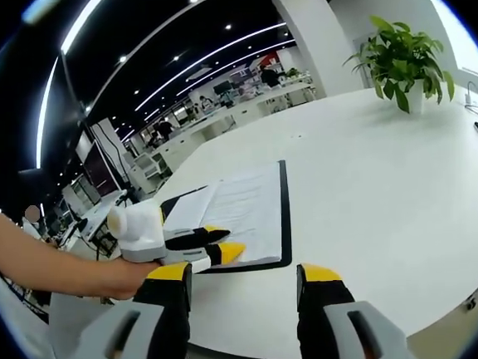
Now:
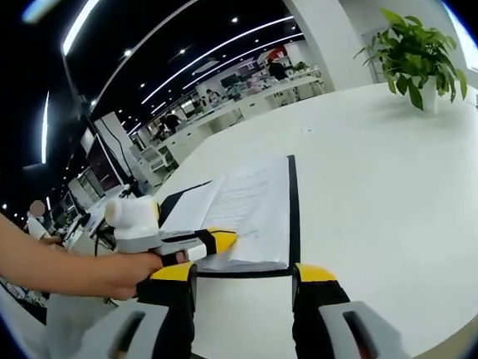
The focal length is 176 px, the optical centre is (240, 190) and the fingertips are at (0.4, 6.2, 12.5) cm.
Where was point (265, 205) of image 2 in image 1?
[258, 207]
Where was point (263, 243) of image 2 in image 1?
[258, 241]
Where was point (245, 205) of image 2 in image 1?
[240, 207]
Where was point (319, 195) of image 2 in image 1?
[308, 196]
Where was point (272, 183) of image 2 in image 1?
[265, 187]
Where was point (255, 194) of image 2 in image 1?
[249, 198]
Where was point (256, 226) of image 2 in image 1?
[250, 226]
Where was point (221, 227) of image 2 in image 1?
[217, 227]
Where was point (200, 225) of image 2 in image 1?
[197, 226]
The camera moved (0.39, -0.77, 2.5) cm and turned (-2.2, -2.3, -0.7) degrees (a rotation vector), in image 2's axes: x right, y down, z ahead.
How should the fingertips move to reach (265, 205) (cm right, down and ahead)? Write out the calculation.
In image 1: (258, 207)
Lens distortion: small
Corrected for the turn = (258, 207) rotated by (2.2, 2.3, 0.7) degrees = (265, 201)
Disparity in y = 201 - 205 = -4 px, too small to triangulate
Estimated depth ≈ 32.1 cm
Right of the camera = (x - centre x) · depth / focal length = (265 - 240) · 32.1 / 176 = 4.6 cm
Down from the camera = (y - centre y) · depth / focal length = (205 - 190) · 32.1 / 176 = 2.7 cm
From the fingertips = (right, down, depth) - fingertips = (4.6, 2.7, 32.1) - (0.4, 6.2, 12.5) = (4.2, -3.5, 19.6) cm
Between the fingers? no
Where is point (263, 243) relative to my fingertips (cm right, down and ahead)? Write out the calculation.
In image 1: (258, 241)
Lens distortion: small
Corrected for the turn = (258, 241) rotated by (2.2, 2.3, 0.7) degrees = (264, 234)
Disparity in y = 234 - 243 = -9 px, too small to triangulate
Estimated depth ≈ 24.6 cm
Right of the camera ≈ 3.4 cm
Down from the camera ≈ 7.7 cm
From the fingertips = (right, down, depth) - fingertips = (3.4, 7.7, 24.6) - (0.4, 6.2, 12.5) = (3.0, 1.5, 12.1) cm
Between the fingers? no
